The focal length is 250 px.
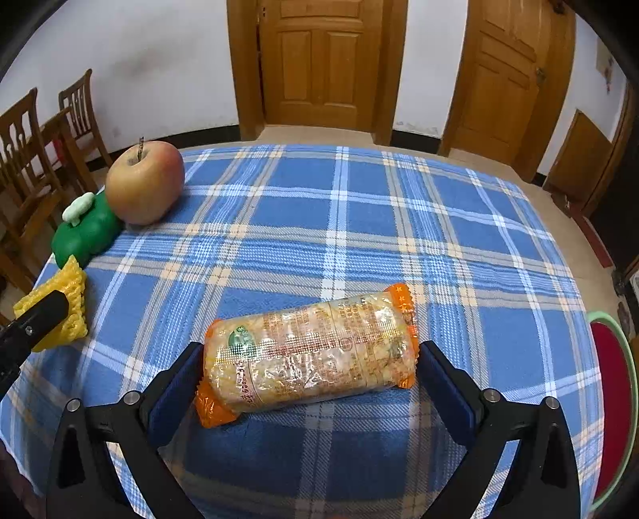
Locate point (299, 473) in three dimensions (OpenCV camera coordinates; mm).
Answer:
(-6, 82, 77)

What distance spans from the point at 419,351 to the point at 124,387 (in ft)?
0.491

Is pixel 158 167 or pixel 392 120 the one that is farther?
pixel 392 120

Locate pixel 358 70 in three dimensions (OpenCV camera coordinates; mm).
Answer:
(282, -1306, 1173)

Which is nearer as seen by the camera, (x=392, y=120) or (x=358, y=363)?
(x=358, y=363)

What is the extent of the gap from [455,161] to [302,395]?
1.812 m

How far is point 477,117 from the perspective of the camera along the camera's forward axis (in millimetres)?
1263

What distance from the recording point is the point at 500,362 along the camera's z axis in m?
0.101

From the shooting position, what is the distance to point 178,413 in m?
0.071

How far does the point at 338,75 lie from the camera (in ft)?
4.030

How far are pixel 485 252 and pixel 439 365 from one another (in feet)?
0.369

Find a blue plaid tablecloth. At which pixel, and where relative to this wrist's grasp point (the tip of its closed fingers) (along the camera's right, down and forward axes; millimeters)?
(360, 224), offset (29, -69, 30)

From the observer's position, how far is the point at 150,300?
0.403ft

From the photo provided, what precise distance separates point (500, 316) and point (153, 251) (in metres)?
0.232

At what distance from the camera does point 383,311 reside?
9.8 cm

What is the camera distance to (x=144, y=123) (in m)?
1.245

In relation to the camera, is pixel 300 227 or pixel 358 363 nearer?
pixel 358 363

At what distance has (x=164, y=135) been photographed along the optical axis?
136.6cm
